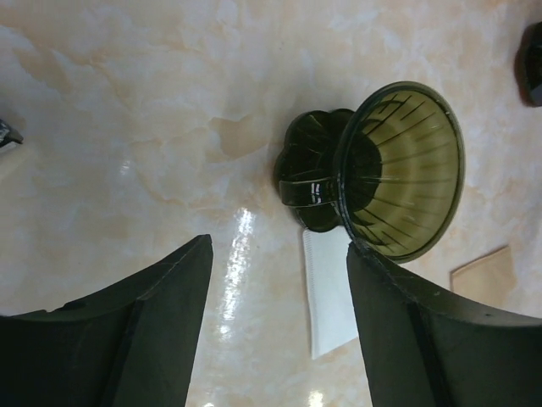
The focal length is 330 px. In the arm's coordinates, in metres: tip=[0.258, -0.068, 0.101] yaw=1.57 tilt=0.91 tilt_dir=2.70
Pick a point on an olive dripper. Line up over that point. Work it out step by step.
Olive dripper: at (364, 174)
Going straight down, the gripper lands at: (216, 223)
Offset right in the picture ≈ 0.107 m
Offset up in the picture ≈ 0.034 m
Picture right, in the arm's axes = (cos(yaw), sin(yaw)) = (cos(1.57), sin(1.57)) = (0.001, 1.000)
Picture up, in the arm's axes = (-sin(yaw), cos(yaw)) = (-1.000, 0.001)
Move = offset right × picture right + offset up × picture up = 0.107 × (0.001, 1.000) + 0.034 × (-1.000, 0.001) = (-0.034, 0.107) m
Goal = tip + move = (0.258, -0.068) + (-0.034, 0.107) = (0.224, 0.039) m
Length of the move = √((-0.034)² + 0.107²) = 0.112 m
Lined up before the move (within 0.02 m)? 0.112 ≥ 0.02, so no
